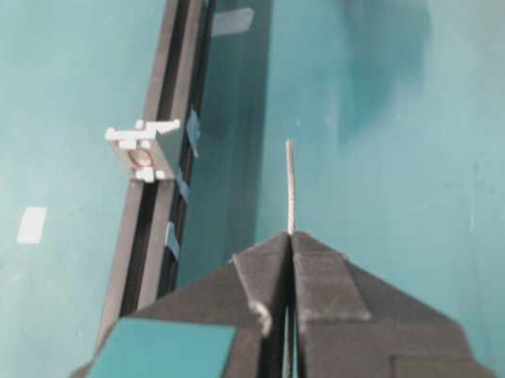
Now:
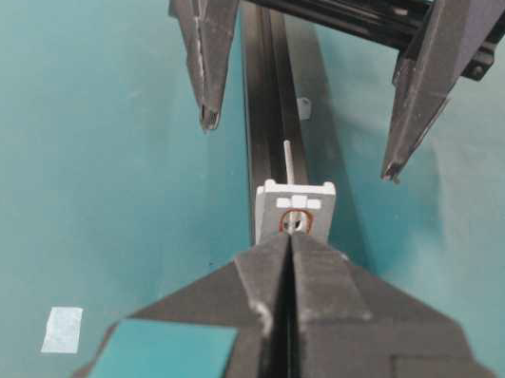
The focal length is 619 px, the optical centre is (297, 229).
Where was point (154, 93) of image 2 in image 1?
[125, 25]
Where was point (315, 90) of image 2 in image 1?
[265, 7]
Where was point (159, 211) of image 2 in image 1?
hidden
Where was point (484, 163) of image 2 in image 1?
[400, 76]
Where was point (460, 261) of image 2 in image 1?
[340, 177]
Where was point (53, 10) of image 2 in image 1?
out of view
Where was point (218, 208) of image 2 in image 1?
hidden
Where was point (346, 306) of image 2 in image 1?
on the gripper
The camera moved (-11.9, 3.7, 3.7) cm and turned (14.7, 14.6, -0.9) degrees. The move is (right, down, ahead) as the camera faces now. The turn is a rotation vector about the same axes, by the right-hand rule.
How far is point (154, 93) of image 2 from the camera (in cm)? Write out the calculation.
In image 1: (125, 25)
Lens distortion: small
Without the rotation = (125, 25) rotated by (-14.7, -14.6, 0.9) degrees = (-46, 175)
Shift in x = -46 - 154 = -200 px
Pixels from centre = -46 - 297 = -343 px
Depth = (focal length * move right - pixels from centre * move ahead) / shift = (619 * (-11.9) - (-343) * 3.7) / (-200) = (-7366.1 - (-1269.1)) / (-200) = -6097 / (-200) = 30.5 cm
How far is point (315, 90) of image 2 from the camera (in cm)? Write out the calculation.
In image 1: (265, 7)
Lens distortion: small
Without the rotation = (265, 7) rotated by (-14.7, -14.6, 0.9) degrees = (109, 168)
Shift in x = 109 - 315 = -206 px
Pixels from centre = 109 - 297 = -188 px
Depth = (focal length * move right - pixels from centre * move ahead) / shift = (619 * (-11.9) - (-188) * 3.7) / (-206) = (-7366.1 - (-695.6)) / (-206) = -6670.5 / (-206) = 32.4 cm
